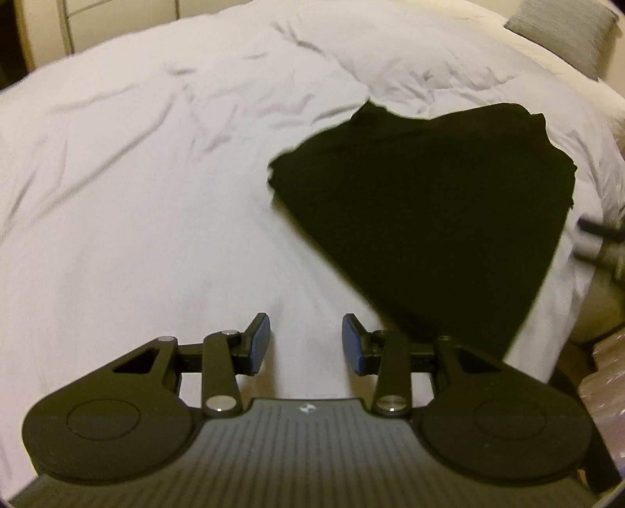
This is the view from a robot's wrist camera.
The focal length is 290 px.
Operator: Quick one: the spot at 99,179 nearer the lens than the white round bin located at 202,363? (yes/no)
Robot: not in the image
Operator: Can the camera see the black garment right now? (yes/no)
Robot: yes
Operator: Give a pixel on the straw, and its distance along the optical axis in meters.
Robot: can't see any straw
